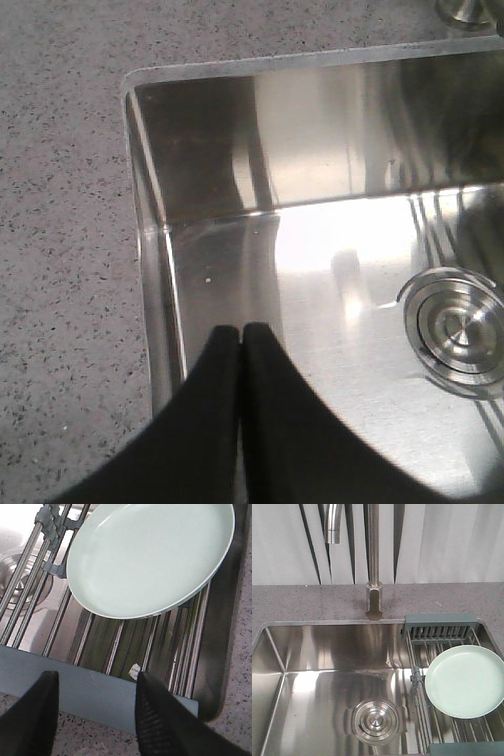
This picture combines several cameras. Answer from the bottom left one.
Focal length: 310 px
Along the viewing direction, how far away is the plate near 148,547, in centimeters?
Roughly 34.8cm
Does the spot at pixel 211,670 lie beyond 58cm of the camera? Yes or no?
No
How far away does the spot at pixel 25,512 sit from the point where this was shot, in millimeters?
Roughly 554mm
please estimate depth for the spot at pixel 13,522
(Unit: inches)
Roughly 21.6in
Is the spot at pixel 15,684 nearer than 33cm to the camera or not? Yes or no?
Yes
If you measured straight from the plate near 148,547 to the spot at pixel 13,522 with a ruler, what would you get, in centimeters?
Roughly 32.5cm
